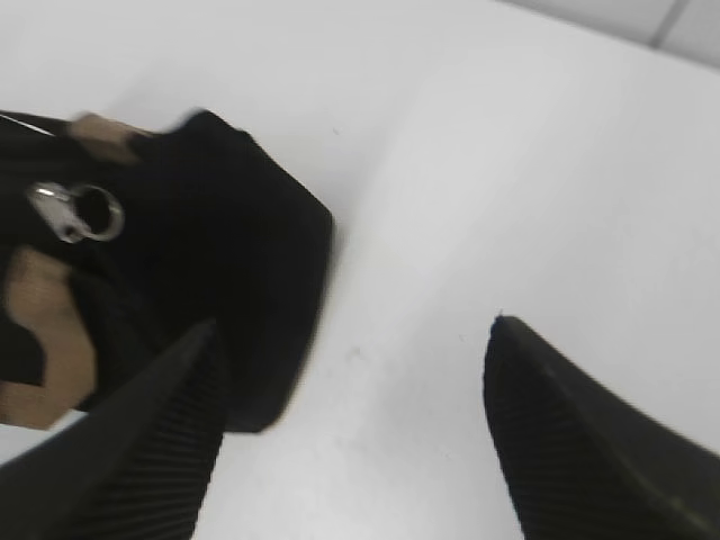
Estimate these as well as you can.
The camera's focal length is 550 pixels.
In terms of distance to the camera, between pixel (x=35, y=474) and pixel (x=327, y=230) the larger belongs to pixel (x=327, y=230).
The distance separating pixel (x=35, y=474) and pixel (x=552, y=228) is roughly 36.1 cm.
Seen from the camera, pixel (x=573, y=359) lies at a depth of 34.5 cm.
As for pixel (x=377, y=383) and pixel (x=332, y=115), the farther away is pixel (x=332, y=115).
